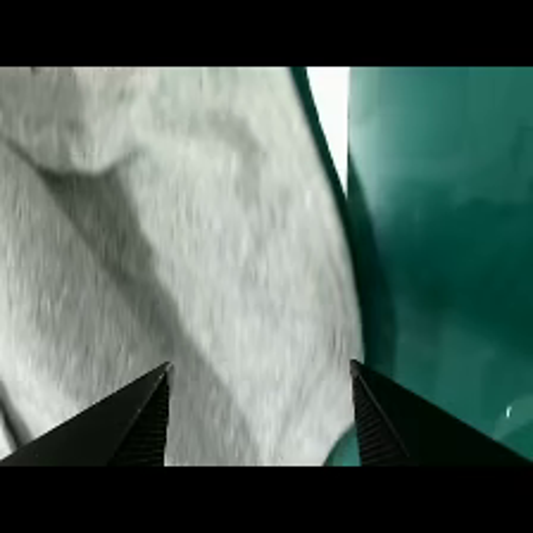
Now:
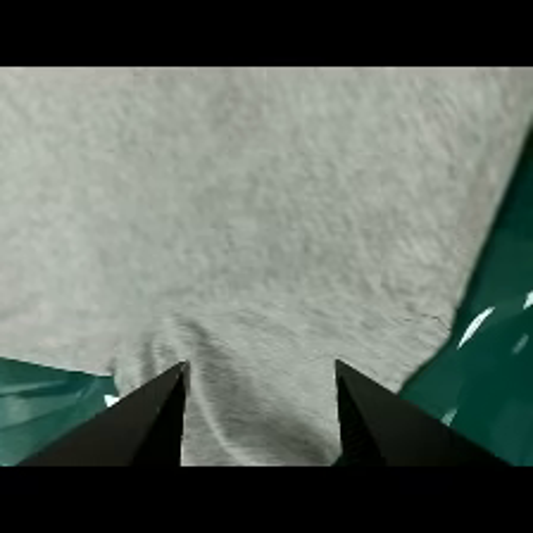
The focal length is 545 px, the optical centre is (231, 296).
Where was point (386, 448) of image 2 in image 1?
on the gripper
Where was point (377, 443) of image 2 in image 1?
on the gripper
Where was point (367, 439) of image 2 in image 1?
on the gripper
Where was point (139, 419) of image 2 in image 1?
on the gripper
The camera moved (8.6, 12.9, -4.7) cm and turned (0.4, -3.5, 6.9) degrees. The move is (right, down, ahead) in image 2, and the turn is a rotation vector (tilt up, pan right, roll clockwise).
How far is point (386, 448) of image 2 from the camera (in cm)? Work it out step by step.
In image 1: it moves with the camera, so can't triangulate
Depth by eye ≈ 12.8 cm
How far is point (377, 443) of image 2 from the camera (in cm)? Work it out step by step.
In image 1: it moves with the camera, so can't triangulate
Depth by eye ≈ 13.3 cm
